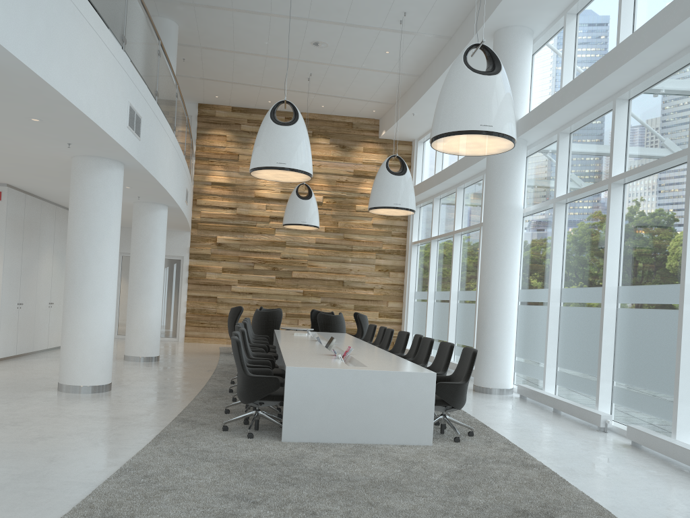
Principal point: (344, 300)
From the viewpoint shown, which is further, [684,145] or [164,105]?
[164,105]

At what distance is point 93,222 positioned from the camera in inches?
307

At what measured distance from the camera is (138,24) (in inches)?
306

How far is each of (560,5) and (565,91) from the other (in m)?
1.89

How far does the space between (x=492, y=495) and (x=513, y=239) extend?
20.5 ft

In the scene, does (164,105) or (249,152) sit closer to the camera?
(164,105)

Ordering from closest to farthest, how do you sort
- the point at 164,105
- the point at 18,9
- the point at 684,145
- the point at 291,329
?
the point at 18,9
the point at 684,145
the point at 164,105
the point at 291,329

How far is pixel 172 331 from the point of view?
1684cm

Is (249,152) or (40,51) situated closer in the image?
(40,51)

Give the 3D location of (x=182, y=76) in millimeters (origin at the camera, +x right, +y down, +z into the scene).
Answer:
(-3993, -5511, 14722)

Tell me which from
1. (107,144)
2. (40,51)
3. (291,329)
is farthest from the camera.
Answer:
(291,329)

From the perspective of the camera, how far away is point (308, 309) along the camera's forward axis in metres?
17.1

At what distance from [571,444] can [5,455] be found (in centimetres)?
546

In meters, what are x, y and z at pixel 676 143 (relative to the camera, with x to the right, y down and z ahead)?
(3.70, -1.75, 6.67)

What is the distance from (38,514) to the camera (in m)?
3.63

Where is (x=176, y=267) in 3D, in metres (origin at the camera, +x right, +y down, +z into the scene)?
(-4.74, -0.93, 16.84)

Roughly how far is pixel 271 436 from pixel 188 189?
9.19 m

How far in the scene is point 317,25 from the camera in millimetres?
11566

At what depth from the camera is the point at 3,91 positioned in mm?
5363

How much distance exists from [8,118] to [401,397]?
4.99 metres

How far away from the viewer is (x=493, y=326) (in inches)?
392

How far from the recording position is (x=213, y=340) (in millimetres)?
16780

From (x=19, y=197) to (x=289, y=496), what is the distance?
9.22 meters
